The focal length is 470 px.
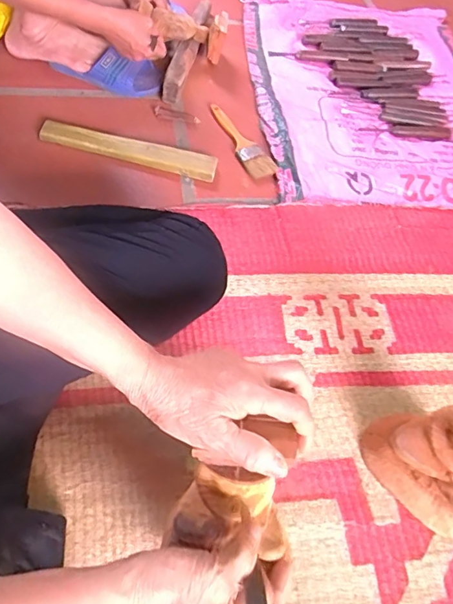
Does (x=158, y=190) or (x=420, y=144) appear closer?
(x=158, y=190)

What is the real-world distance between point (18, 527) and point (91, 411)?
0.435 ft

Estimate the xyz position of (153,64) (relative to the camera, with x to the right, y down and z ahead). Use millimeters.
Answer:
(-133, -435, 774)

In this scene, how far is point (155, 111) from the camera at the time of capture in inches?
29.85

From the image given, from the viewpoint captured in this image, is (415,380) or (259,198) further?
(259,198)

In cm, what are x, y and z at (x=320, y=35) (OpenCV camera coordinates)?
(20.1, -57.4, 93.1)

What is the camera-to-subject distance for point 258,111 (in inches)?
31.14

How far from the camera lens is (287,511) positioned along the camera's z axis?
0.54 meters

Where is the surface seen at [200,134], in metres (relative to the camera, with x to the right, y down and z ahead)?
(-0.044, -0.289, 0.753)

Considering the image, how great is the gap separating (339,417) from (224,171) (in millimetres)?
384

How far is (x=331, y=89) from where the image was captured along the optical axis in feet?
2.81

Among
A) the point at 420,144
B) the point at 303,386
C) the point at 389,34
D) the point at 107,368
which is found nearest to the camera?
the point at 107,368

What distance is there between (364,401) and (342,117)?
492mm

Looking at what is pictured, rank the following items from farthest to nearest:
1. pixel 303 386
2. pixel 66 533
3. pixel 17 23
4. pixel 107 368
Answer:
pixel 17 23 → pixel 66 533 → pixel 303 386 → pixel 107 368

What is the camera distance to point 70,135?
2.214 ft

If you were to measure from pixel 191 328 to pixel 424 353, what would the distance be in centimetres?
29.5

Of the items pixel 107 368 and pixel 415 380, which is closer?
pixel 107 368

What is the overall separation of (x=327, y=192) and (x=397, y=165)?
142mm

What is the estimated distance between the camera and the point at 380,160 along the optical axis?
776 millimetres

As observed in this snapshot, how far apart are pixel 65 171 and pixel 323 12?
0.70 meters

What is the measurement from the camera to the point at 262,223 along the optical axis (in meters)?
0.69

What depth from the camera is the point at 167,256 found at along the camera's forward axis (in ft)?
1.62

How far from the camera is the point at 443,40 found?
3.217 ft
